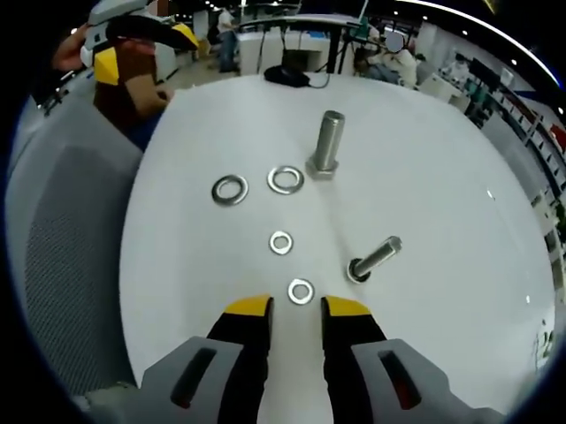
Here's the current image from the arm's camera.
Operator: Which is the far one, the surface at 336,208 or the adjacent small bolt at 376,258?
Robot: surface at 336,208
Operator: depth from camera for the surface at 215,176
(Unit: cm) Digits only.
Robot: 18.2
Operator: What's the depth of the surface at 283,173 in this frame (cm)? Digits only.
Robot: 18.6
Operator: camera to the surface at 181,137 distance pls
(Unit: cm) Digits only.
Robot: 22.1
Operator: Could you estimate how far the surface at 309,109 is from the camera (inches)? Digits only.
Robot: 10.4
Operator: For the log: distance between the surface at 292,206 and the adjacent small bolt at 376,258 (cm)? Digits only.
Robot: 8.9
